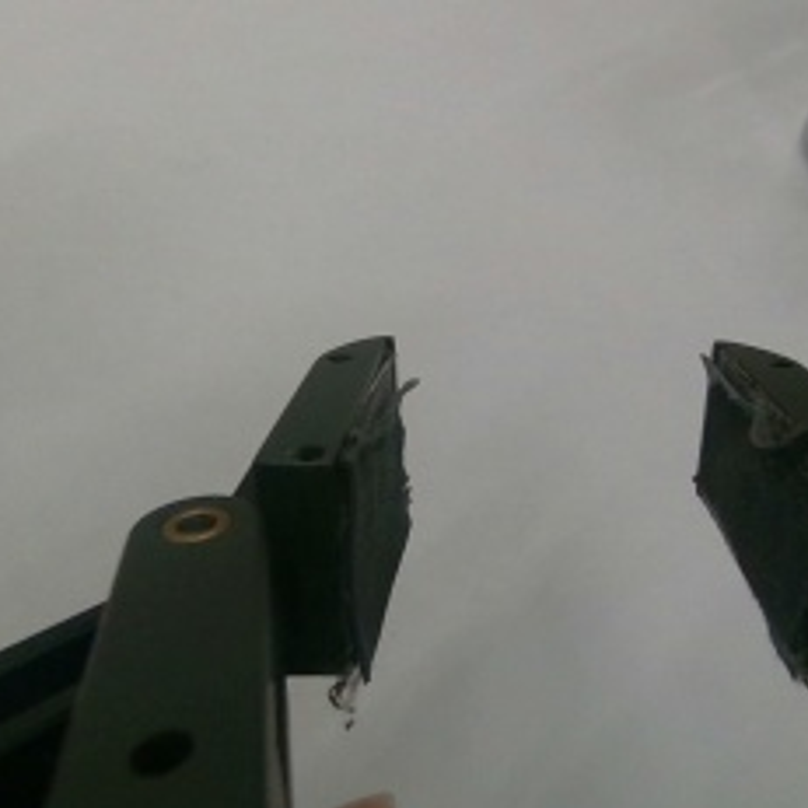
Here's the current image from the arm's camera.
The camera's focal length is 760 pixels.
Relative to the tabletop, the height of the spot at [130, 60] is 0.000 m.
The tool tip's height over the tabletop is 0.068 m.
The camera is 0.152 m above the tabletop.
